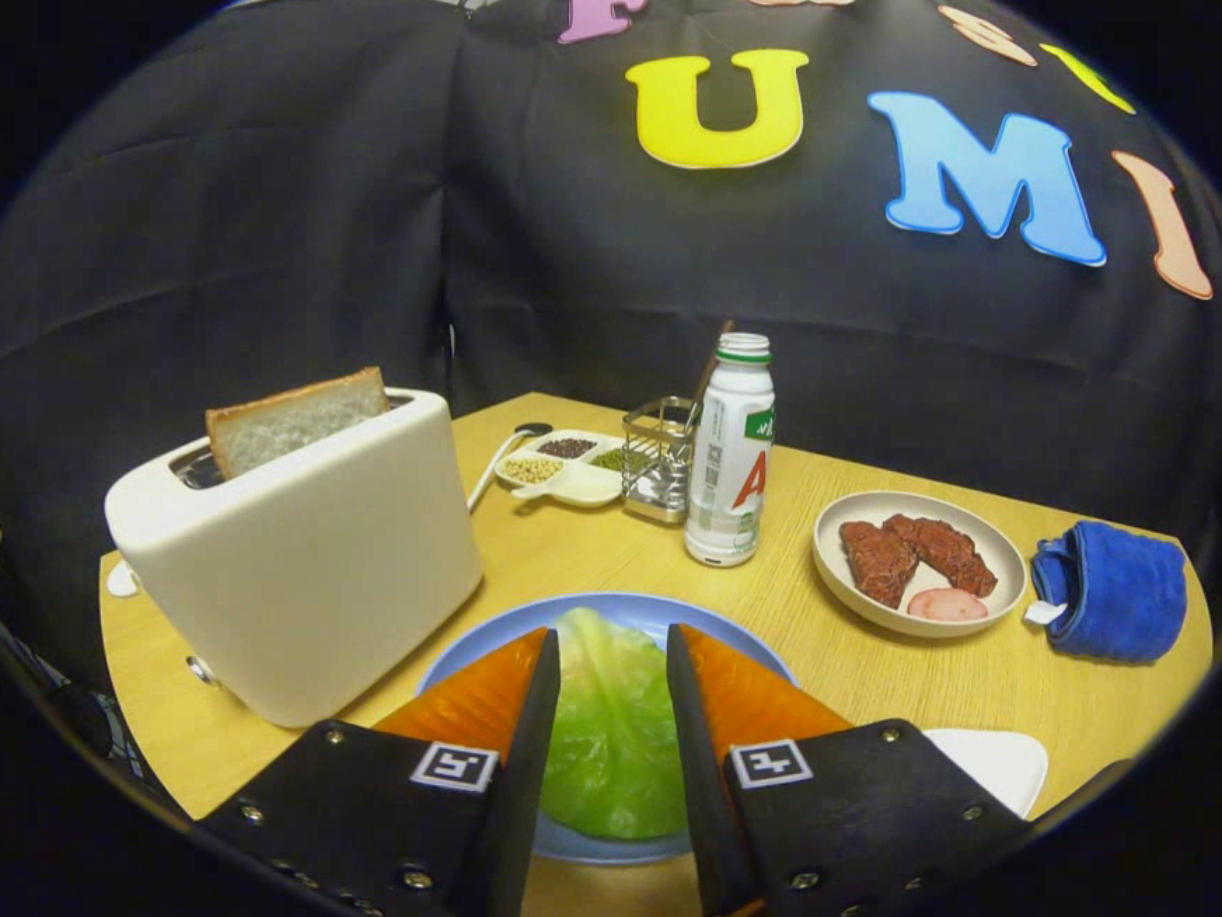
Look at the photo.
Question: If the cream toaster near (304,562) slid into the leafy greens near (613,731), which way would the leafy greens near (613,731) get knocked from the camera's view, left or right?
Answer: right

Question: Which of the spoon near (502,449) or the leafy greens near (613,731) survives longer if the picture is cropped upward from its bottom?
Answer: the spoon

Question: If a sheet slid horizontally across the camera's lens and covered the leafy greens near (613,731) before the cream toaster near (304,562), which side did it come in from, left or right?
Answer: right

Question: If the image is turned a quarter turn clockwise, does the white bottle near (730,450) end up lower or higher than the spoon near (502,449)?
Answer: lower

